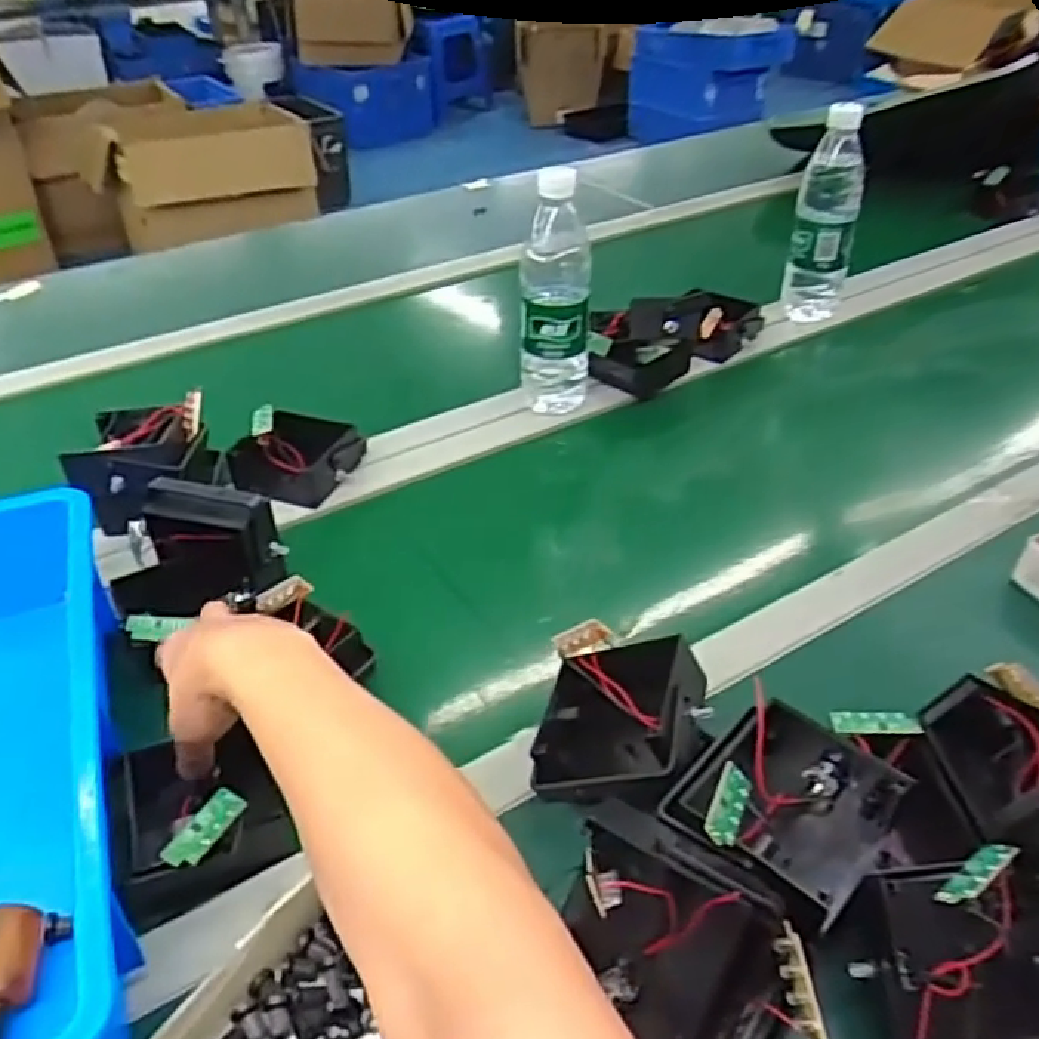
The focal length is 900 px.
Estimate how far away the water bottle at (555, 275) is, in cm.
83.1
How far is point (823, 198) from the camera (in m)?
0.950
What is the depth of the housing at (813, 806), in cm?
45.4
